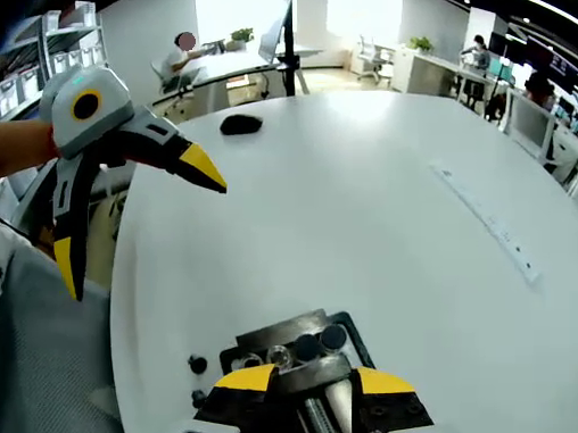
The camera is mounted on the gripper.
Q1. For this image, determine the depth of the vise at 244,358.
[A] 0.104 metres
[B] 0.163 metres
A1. B

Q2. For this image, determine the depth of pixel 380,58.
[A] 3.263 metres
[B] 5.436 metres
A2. A

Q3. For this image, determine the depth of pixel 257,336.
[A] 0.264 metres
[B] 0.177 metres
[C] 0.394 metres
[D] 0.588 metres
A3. B

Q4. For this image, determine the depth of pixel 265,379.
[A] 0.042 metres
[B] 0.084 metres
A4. B

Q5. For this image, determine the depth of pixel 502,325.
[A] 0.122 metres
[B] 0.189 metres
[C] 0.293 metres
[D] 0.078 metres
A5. B

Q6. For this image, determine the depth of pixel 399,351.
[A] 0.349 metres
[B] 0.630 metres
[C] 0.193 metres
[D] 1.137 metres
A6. C

